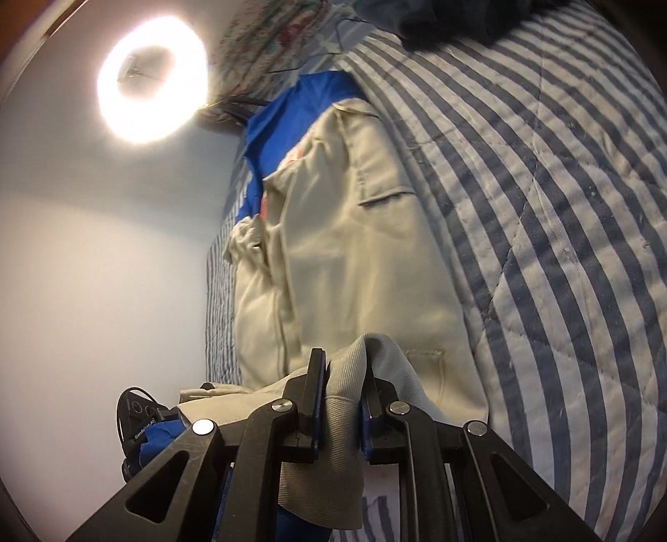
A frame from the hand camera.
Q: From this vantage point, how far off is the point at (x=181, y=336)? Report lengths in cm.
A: 56.7 centimetres
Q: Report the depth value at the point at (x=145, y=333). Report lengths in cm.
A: 50.7 centimetres
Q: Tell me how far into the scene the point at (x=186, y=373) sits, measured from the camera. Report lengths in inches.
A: 21.2 inches
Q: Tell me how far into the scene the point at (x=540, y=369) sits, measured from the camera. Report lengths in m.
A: 0.084 metres
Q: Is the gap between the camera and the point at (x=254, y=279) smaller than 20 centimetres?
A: No
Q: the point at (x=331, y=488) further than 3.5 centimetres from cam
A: Yes
